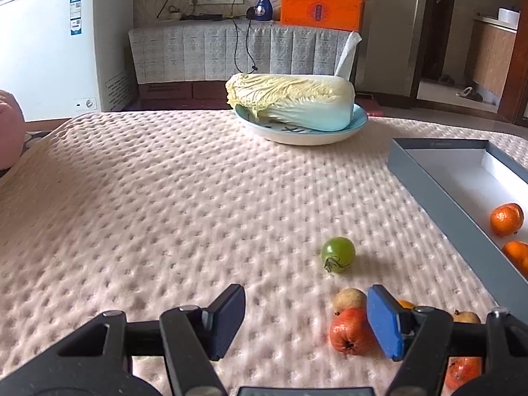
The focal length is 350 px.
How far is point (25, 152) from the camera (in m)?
0.392
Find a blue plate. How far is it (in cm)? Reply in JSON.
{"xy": [314, 137], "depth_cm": 45.5}
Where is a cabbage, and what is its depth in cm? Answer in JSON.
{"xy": [306, 101], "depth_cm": 47.7}
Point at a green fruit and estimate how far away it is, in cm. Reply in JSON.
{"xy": [337, 254], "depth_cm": 27.5}
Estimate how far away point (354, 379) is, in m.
0.204
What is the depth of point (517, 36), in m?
2.122
